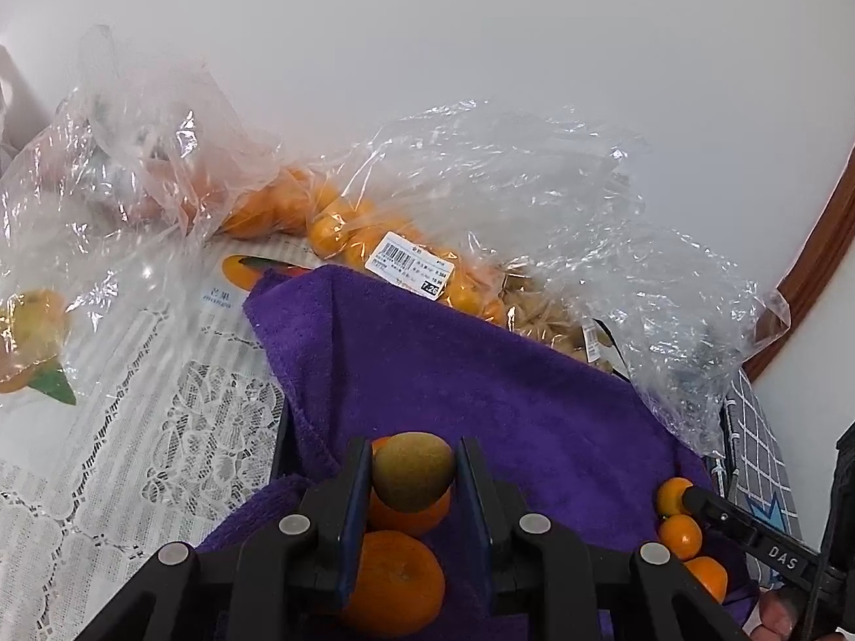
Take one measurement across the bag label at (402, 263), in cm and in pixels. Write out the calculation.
Real size ≈ 5.8 cm
Edges: (376, 249), (444, 285)
Apparent size = √((444 - 376)² + (285 - 249)²) = 77 px
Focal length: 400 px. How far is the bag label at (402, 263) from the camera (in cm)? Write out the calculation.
Depth = focal length · real size / apparent size = 400 · 5.8 / 77 = 30.1 cm
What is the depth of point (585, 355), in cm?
32.2
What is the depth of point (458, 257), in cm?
30.9
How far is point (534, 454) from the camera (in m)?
0.24
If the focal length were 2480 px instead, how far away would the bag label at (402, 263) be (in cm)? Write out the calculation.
Depth = focal length · real size / apparent size = 2480 · 5.8 / 77 = 186.8 cm
